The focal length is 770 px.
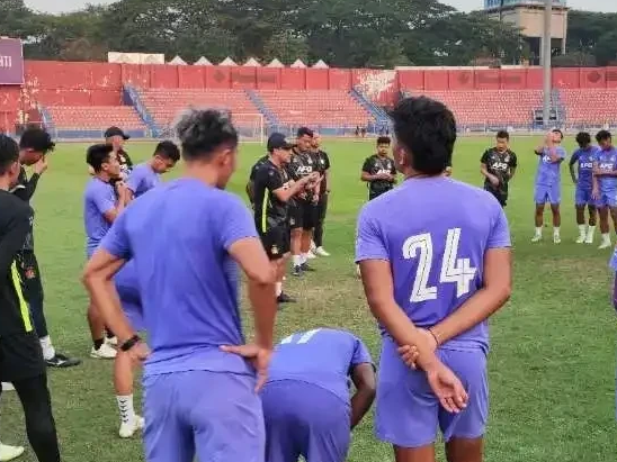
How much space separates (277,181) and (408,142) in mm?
6044

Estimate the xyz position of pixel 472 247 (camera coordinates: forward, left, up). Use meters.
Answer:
(2.92, -0.63, -0.06)

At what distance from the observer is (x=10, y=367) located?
4.12 meters

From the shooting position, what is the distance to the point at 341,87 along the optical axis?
6020 centimetres

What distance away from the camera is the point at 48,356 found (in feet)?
22.3

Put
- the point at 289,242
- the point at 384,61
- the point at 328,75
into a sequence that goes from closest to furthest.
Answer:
1. the point at 289,242
2. the point at 328,75
3. the point at 384,61

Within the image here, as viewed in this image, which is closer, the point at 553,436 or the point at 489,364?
the point at 553,436

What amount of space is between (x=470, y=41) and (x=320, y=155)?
70.3m

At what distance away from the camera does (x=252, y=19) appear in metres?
71.8

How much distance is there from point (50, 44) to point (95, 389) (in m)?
67.3

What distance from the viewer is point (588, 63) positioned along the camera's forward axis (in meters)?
77.6

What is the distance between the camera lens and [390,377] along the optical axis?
299cm

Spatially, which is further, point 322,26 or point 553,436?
point 322,26

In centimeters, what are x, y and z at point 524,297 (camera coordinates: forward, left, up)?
(876, -249, -77)

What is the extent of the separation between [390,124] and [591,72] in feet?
208

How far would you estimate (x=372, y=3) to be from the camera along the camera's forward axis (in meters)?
76.6

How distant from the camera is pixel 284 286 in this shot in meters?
9.74

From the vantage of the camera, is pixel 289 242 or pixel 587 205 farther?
pixel 587 205

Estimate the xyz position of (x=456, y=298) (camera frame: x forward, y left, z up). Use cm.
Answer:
(296, -58, -26)

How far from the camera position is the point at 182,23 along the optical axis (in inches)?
2783

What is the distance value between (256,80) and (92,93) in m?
11.9

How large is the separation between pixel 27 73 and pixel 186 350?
51.3 meters

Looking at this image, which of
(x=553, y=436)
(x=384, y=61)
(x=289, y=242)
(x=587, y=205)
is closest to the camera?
(x=553, y=436)
